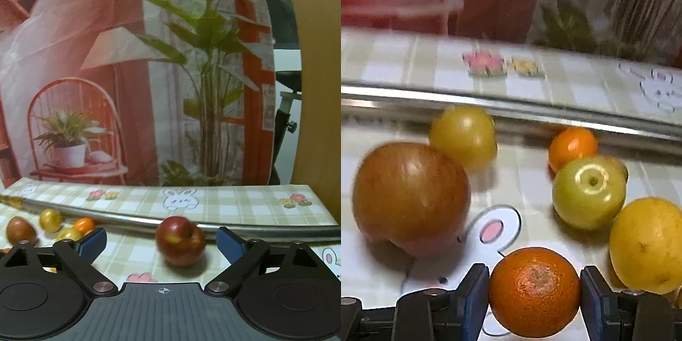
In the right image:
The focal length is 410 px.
Given the tangerine near (535, 292) and the yellow plum near (463, 137), return the one closer to the camera.
Looking at the tangerine near (535, 292) and the yellow plum near (463, 137), the camera sits closer to the tangerine.
width check, the green apple near (588, 193) vs 3 cm: is it wider
yes
How far away does the lemon near (652, 245) sit from the point where this was shot?
In this image, the depth of the lemon near (652, 245) is roughly 21.5 cm.
What's the z-distance of the big brown-red fruit near (410, 197) from the camera?
From where the picture was taken, the big brown-red fruit near (410, 197) is about 19.5 cm away.
